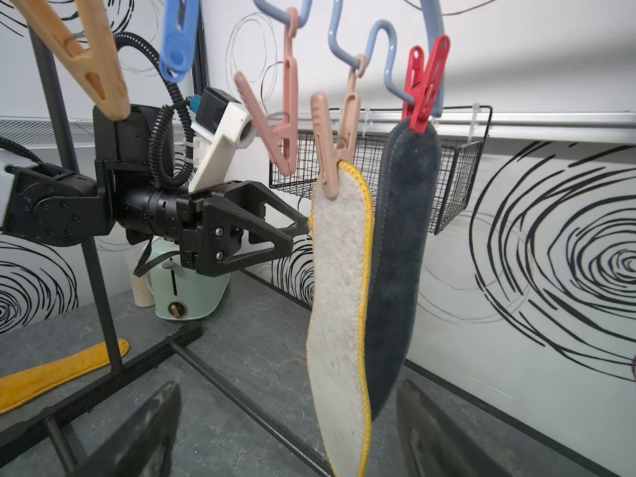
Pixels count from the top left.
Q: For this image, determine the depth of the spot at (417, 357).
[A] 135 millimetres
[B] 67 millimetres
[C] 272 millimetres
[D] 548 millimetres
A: [D] 548 millimetres
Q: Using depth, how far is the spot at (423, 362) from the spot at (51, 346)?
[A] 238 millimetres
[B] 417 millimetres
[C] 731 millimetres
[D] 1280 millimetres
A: [C] 731 millimetres
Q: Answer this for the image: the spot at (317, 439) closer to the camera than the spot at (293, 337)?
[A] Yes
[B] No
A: [A] Yes
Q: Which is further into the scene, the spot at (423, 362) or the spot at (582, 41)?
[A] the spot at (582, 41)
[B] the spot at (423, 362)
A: [B] the spot at (423, 362)
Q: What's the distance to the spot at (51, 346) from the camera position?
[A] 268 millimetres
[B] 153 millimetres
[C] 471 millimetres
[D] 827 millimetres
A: [C] 471 millimetres
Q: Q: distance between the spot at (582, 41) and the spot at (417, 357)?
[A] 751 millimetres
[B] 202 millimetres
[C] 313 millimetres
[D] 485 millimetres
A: [D] 485 millimetres
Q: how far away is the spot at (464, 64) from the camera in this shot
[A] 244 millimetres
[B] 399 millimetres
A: [B] 399 millimetres
